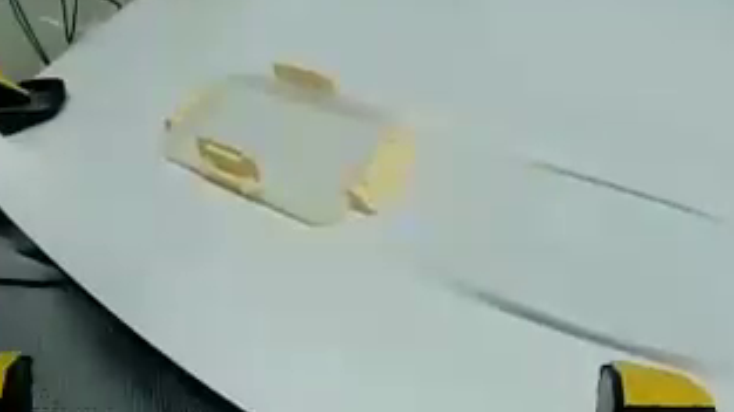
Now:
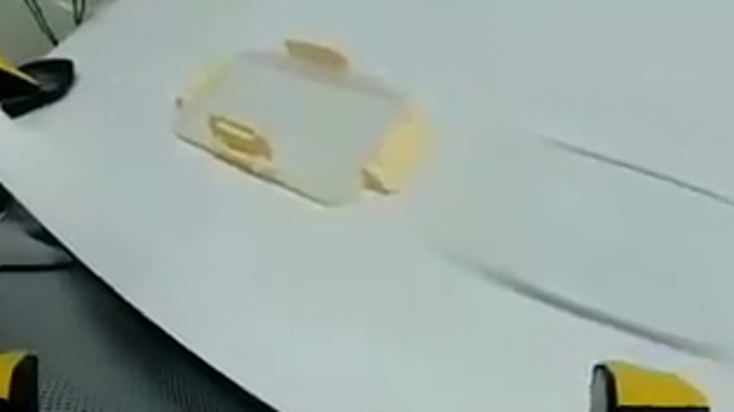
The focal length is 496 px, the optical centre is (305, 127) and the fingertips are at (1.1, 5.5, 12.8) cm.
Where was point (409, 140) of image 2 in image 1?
[394, 162]
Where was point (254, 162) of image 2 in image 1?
[242, 183]
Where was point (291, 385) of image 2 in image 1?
[280, 401]
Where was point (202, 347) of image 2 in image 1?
[191, 364]
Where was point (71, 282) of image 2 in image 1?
[63, 298]
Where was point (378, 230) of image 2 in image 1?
[363, 251]
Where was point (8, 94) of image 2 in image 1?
[0, 104]
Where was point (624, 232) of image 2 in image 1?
[608, 250]
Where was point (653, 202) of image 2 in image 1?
[636, 219]
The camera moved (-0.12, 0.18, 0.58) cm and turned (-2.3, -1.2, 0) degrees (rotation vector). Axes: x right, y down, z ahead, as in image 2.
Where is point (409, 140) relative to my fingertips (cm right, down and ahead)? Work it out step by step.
Match in image 1: (394, 162)
Lens distortion: small
Without the rotation = (394, 162) rotated by (2.3, 1.2, 0) degrees = (405, 142)
Disparity in x = 405 - 409 = -4 px, too small to triangulate
Depth by eye: about 32.9 cm
Right of the camera: about 7.1 cm
Down from the camera: about 0.9 cm
Offset = (right, down, depth) - fingertips = (7.1, 0.9, 32.9) - (1.1, 5.5, 12.8) = (6.0, -4.6, 20.1) cm
Between the fingers? no
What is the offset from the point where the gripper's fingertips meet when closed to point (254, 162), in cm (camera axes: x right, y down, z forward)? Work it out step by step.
Match in image 1: (242, 183)
Lens distortion: small
Without the rotation = (242, 183) rotated by (2.3, 1.2, 0) degrees = (253, 163)
Disparity in x = 253 - 254 = -1 px, too small to triangulate
Depth by eye: about 33.1 cm
Right of the camera = (x - centre x) * depth / focal length = (254 - 305) * 33.1 / 496 = -3.4 cm
Down from the camera = (y - centre y) * depth / focal length = (162 - 127) * 33.1 / 496 = 2.3 cm
Offset = (right, down, depth) - fingertips = (-3.4, 2.3, 33.1) - (1.1, 5.5, 12.8) = (-4.5, -3.2, 20.3) cm
Between the fingers? no
